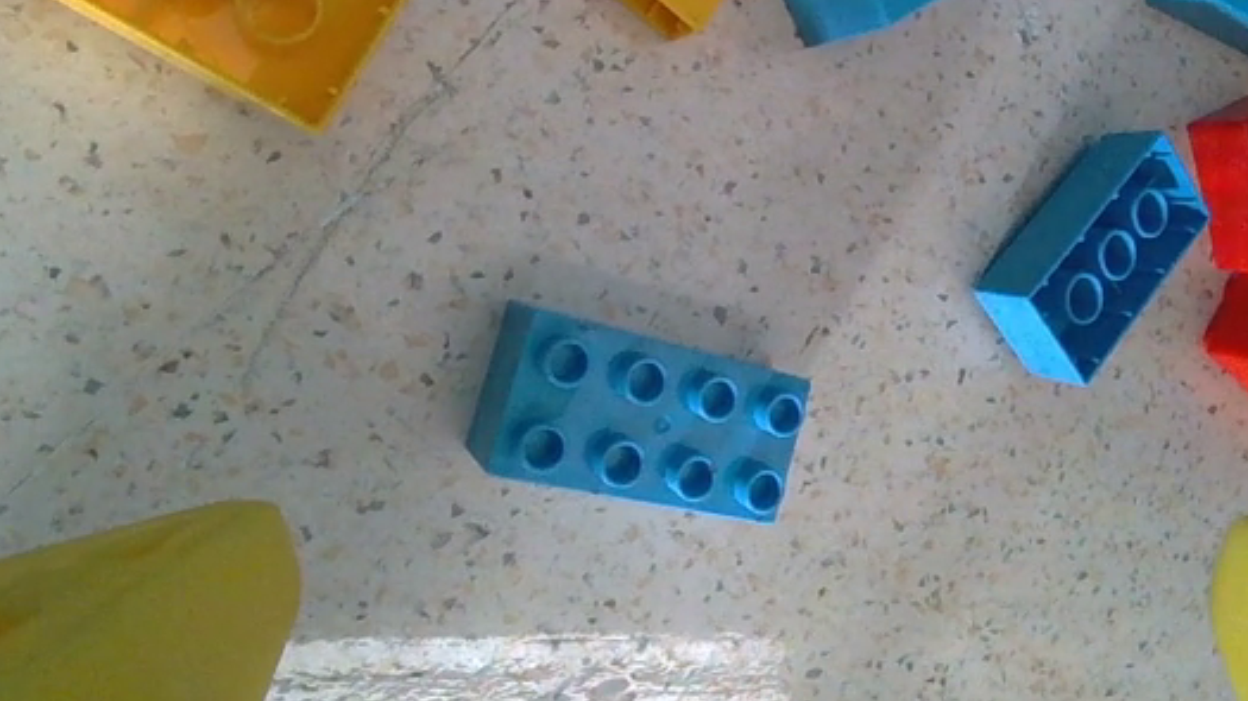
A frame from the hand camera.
How much jaw opening does the light blue lego require? Answer in a sentence.
Answer: The physical width of the light blue lego comes out to 0.031 metres.
How much distance separates the camera from the light blue lego? Answer in a sentence.
Answer: The picture puts the light blue lego at a depth of 0.182 metres.
What distance separates the bench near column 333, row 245 from the camera? Answer in a sentence.
Answer: Along the camera's viewing axis, the bench is 0.172 metres out.
Compute the real length of the light blue lego. Answer in a sentence.
Answer: Tip to tip, the light blue lego measures about 0.066 metres.
